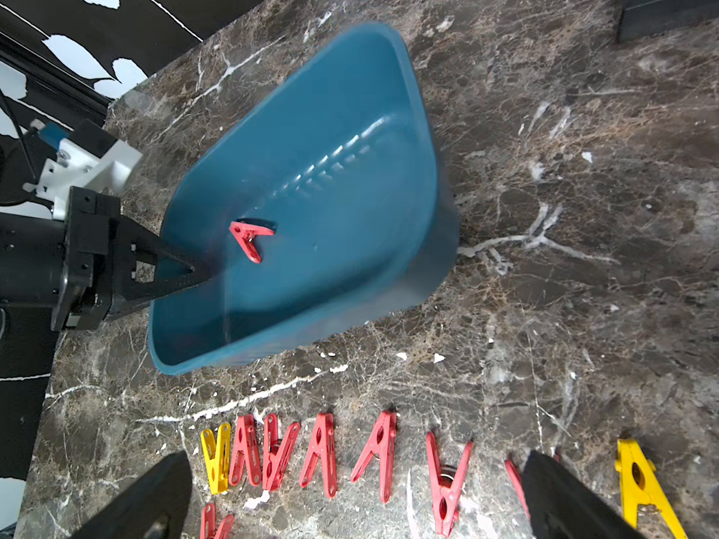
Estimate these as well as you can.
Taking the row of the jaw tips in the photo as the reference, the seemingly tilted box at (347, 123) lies above it.
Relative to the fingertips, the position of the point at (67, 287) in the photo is higher.
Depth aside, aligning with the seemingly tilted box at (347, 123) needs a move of 0.8 centimetres left and 7.0 centimetres up.
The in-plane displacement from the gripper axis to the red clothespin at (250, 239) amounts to 10.0 centimetres left and 2.6 centimetres down.
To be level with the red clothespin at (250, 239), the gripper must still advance 23.3 centimetres.
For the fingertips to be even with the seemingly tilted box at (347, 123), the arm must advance 21.3 centimetres.
